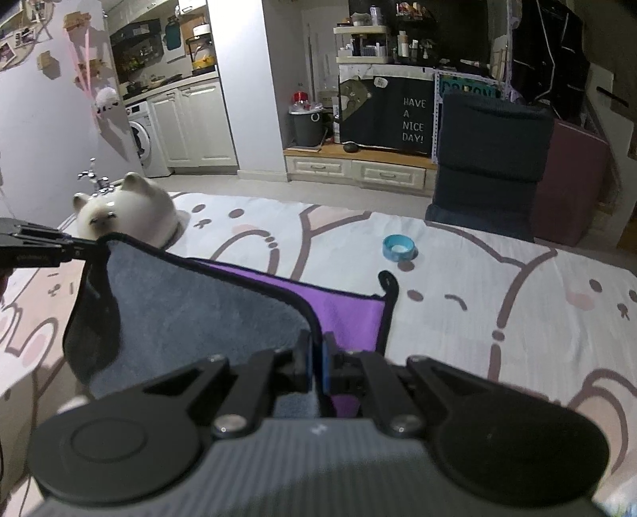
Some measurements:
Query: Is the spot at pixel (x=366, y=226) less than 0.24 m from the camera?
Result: No.
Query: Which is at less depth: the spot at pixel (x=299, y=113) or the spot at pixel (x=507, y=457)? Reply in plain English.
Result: The spot at pixel (x=299, y=113) and the spot at pixel (x=507, y=457) differ in depth, and the closer of them is the spot at pixel (x=507, y=457).
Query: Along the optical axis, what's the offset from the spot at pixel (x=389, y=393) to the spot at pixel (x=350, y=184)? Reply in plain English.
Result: Along the optical axis, the spot at pixel (x=350, y=184) is offset behind the spot at pixel (x=389, y=393) by 1.919 m.
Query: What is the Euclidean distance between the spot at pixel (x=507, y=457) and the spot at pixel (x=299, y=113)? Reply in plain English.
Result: The spot at pixel (x=507, y=457) and the spot at pixel (x=299, y=113) are 2.102 m apart.
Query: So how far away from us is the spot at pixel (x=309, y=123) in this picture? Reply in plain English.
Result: In camera coordinates, the spot at pixel (x=309, y=123) has a depth of 1.864 m.
